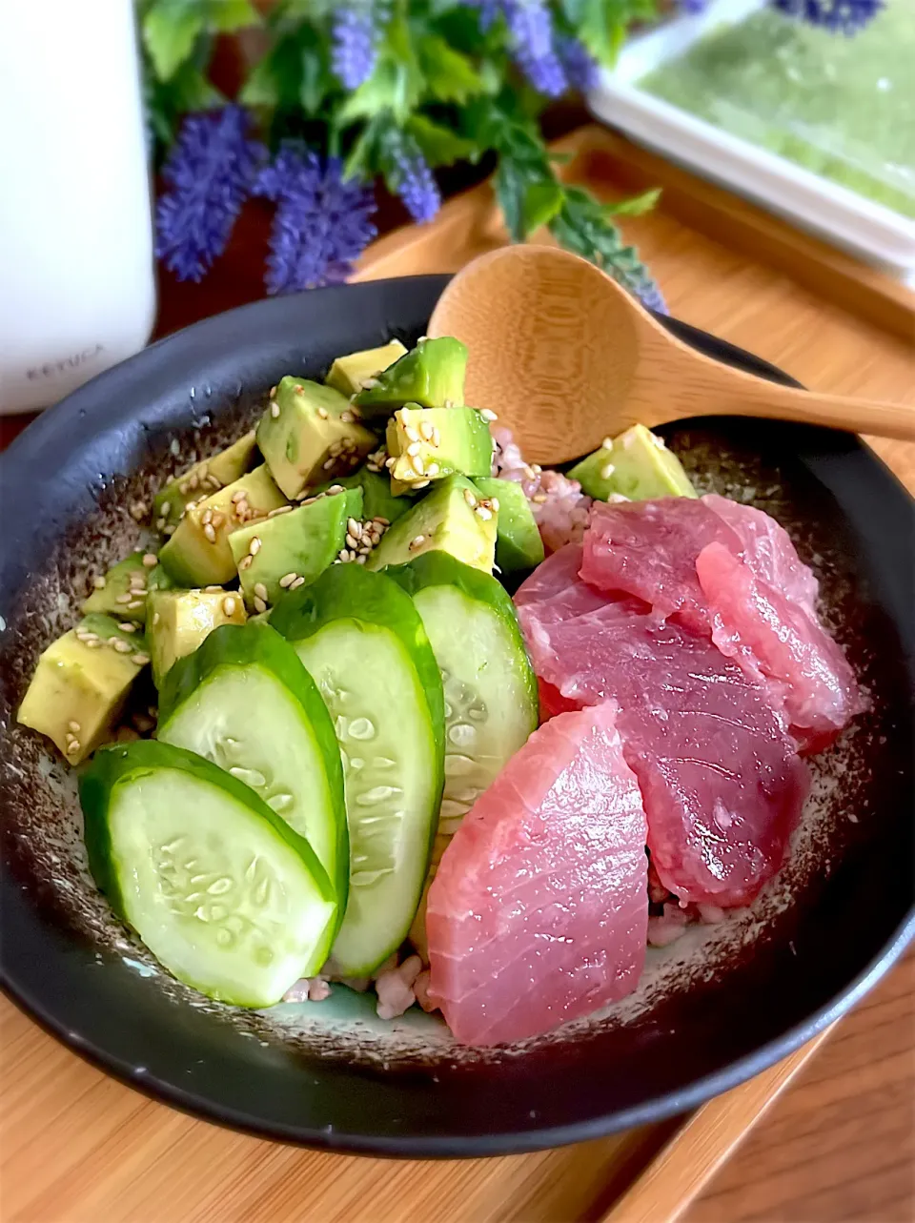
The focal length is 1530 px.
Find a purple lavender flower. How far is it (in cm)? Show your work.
Location: (206, 190)
Endpoints: (176, 275), (233, 107)
Apparent size = sqrt((233 - 176)^2 + (275 - 107)^2) = 177 px
Real size ≈ 4.6 cm
Distance = focal length * real size / apparent size = 1530 * 4.6 / 177 = 39.8 cm
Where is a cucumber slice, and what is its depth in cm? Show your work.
Location: (376, 744)
Endpoints: (355, 565), (392, 950)
Apparent size = sqrt((392 - 355)^2 + (950 - 565)^2) = 387 px
Real size ≈ 6.4 cm
Distance = focal length * real size / apparent size = 1530 * 6.4 / 387 = 25.3 cm
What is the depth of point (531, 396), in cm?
34.1
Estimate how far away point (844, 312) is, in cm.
39.9
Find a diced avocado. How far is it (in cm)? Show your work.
Location: (83, 683)
Endpoints: (50, 738), (124, 621)
Apparent size = sqrt((124 - 50)^2 + (738 - 621)^2) = 138 px
Real size ≈ 2.5 cm
Distance = focal length * real size / apparent size = 1530 * 2.5 / 138 = 27.7 cm
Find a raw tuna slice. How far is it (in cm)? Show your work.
Location: (543, 889)
Endpoints: (492, 1044), (607, 703)
Apparent size = sqrt((607 - 492)^2 + (1044 - 703)^2) = 360 px
Real size ≈ 5.8 cm
Distance = focal length * real size / apparent size = 1530 * 5.8 / 360 = 24.6 cm
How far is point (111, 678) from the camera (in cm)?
28.1
